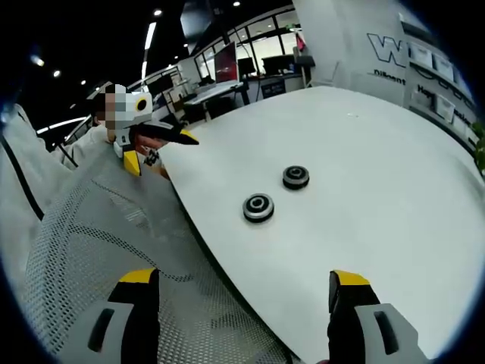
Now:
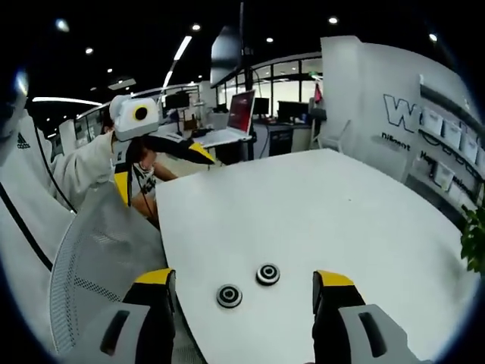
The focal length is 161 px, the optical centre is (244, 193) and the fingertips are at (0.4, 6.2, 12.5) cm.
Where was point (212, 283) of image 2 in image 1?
[235, 200]
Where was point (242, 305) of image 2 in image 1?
[274, 215]
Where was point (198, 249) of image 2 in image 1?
[212, 176]
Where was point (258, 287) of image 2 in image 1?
[287, 192]
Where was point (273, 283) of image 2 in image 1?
[304, 184]
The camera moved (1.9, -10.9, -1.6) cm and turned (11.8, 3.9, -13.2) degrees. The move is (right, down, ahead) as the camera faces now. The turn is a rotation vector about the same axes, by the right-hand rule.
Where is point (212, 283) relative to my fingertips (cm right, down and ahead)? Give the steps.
Match in image 1: (235, 200)
Lens distortion: too large to triangulate
Depth ≈ 26.3 cm
Right of the camera ≈ -6.0 cm
Down from the camera ≈ 16.6 cm
Offset = (right, down, depth) − fingertips = (-6.0, 16.6, 26.3) − (0.4, 6.2, 12.5) = (-6.4, 10.4, 13.8) cm
Would closing now pinch that exact spot? no
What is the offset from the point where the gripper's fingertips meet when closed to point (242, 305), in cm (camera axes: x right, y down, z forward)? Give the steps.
Match in image 1: (274, 215)
Lens distortion: too large to triangulate
Depth ≈ 22.7 cm
Right of the camera ≈ -0.4 cm
Down from the camera ≈ 18.9 cm
Offset = (right, down, depth) − fingertips = (-0.4, 18.9, 22.7) − (0.4, 6.2, 12.5) = (-0.8, 12.7, 10.2) cm
Would closing now pinch that exact spot? no
